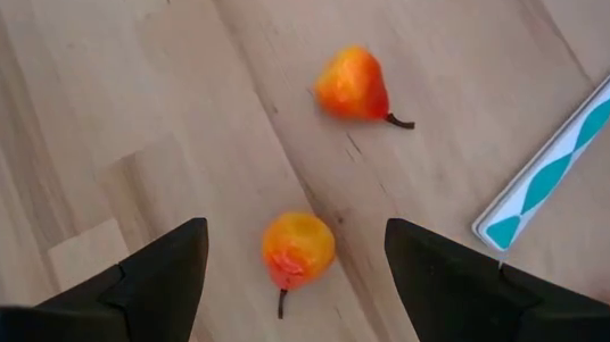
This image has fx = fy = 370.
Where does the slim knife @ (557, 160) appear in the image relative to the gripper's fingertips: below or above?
Above
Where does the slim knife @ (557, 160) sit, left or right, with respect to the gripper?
Right
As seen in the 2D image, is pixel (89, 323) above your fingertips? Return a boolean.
False
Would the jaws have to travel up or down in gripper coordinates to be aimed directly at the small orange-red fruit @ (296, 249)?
Down
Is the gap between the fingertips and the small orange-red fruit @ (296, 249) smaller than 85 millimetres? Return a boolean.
True
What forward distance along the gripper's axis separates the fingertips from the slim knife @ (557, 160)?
49 millimetres
